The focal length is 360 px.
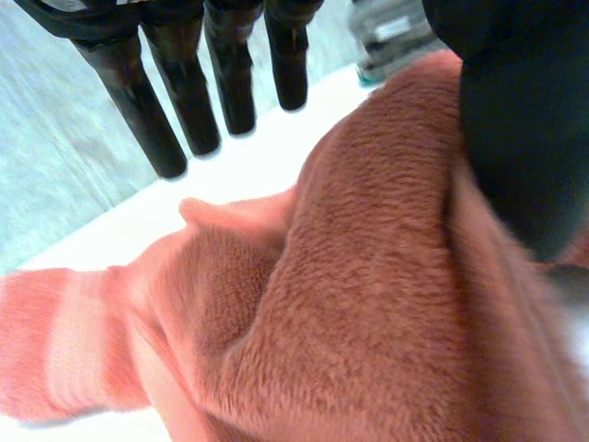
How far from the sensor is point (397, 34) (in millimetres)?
496

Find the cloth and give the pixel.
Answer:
(368, 305)

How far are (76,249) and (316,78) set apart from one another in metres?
0.633

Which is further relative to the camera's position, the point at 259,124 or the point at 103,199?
the point at 259,124

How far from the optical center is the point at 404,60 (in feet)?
1.653

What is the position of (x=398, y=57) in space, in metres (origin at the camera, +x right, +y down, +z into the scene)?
(0.145, -0.235, 0.507)

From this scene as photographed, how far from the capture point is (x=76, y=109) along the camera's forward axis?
22.54 inches

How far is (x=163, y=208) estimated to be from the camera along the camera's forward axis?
0.489 m

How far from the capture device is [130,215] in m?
0.532

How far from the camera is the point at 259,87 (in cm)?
77.2

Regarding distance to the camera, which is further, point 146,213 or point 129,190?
point 129,190

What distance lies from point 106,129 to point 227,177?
0.889 ft

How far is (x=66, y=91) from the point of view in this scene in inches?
22.09

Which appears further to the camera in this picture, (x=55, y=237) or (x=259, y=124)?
(x=259, y=124)

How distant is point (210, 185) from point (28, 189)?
0.980 feet

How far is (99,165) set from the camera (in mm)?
603

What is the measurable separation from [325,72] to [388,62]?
38.7 centimetres

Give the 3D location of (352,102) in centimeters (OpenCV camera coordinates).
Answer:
(8.7, -18.3, 54.4)
